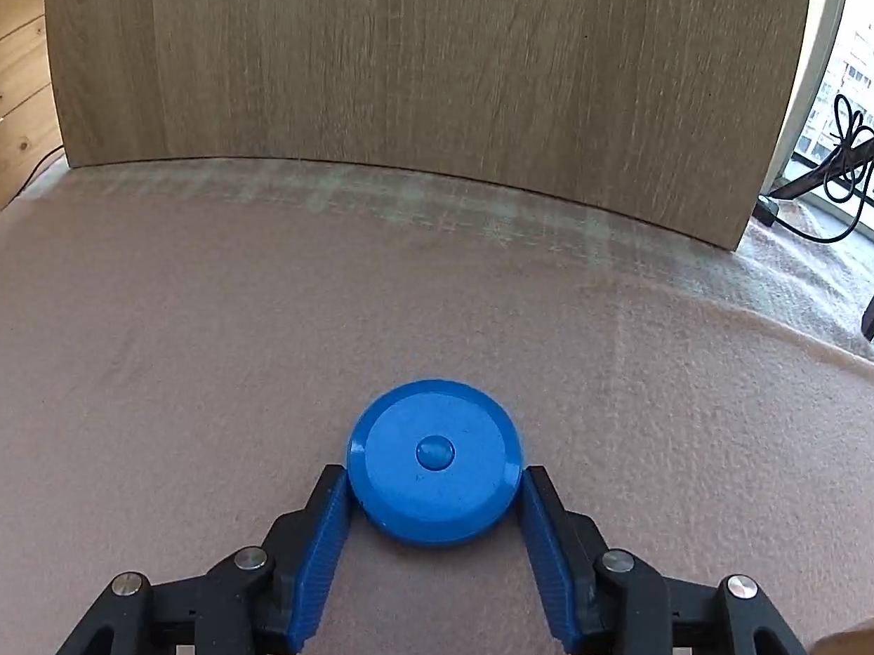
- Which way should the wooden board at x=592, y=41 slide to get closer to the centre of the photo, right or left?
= left
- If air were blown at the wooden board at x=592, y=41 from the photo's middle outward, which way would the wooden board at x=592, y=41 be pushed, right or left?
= right
